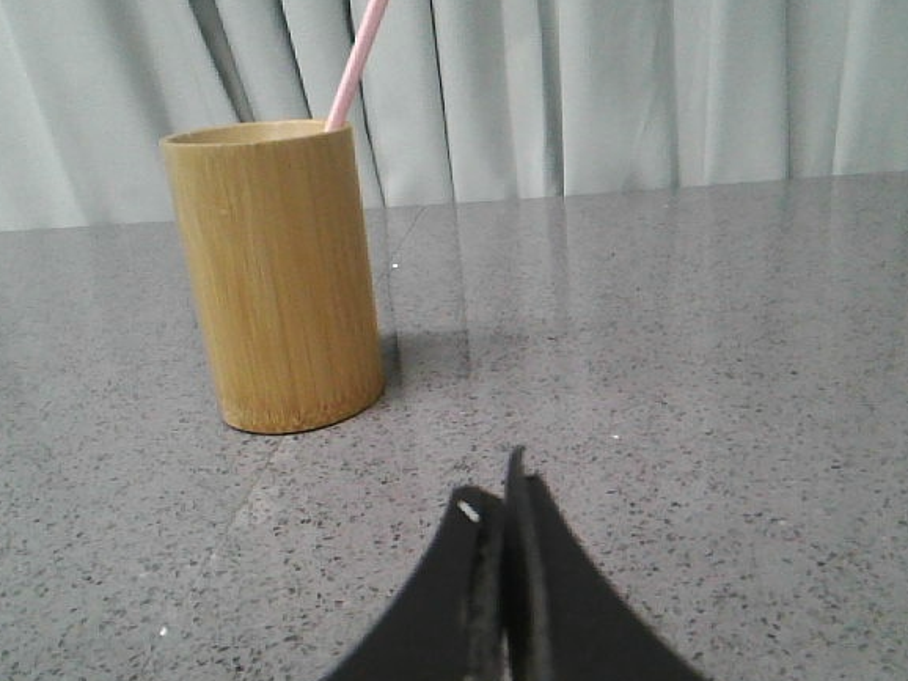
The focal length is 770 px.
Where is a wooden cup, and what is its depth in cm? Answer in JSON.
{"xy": [266, 191], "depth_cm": 31.3}
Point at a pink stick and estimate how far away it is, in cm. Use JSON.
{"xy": [351, 71], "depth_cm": 34.4}
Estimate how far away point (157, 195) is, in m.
0.79
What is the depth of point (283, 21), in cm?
72.4
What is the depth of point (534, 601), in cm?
8.1
